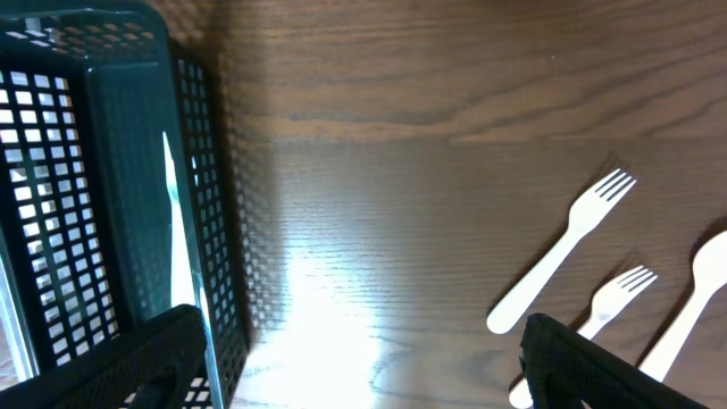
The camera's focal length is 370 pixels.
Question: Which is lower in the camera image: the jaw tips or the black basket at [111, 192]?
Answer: the jaw tips

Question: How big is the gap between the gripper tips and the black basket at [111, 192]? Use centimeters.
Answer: roughly 29.5 centimeters

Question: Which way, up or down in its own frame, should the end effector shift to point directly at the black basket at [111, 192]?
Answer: down

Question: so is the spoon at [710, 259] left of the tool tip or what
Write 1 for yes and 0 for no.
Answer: 0

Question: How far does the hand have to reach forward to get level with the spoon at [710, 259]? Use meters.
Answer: roughly 0.175 meters

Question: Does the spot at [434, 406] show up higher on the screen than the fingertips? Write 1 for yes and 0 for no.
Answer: 0

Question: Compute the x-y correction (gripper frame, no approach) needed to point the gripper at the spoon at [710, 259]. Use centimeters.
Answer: right: 27.6 centimeters, down: 9.0 centimeters

